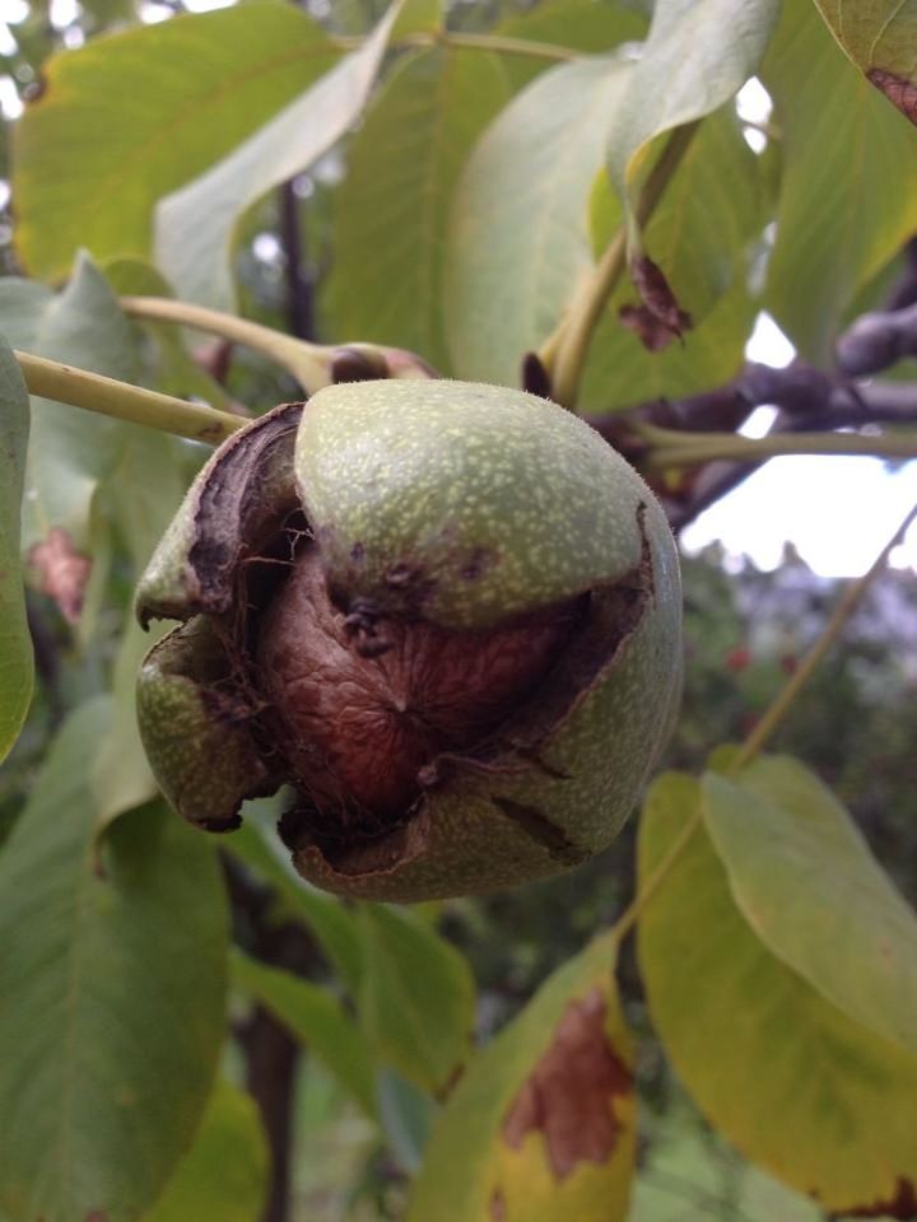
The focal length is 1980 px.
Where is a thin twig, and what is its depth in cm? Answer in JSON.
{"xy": [126, 401], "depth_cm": 18.7}
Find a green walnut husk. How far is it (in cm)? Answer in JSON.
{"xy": [417, 637], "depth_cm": 17.0}
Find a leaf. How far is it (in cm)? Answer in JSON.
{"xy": [525, 218], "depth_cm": 26.3}
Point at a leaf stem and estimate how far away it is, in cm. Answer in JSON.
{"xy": [605, 278], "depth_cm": 22.1}
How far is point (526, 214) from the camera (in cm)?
26.3
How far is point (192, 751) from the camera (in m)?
0.18
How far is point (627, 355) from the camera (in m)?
0.29
